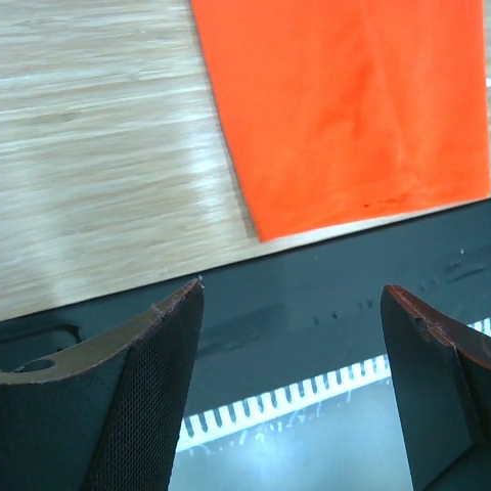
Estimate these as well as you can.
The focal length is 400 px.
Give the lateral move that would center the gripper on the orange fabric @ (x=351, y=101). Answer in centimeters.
Best guess: 3.8 cm to the right.
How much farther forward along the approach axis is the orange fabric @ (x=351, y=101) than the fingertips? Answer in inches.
The orange fabric @ (x=351, y=101): 7.0 in.
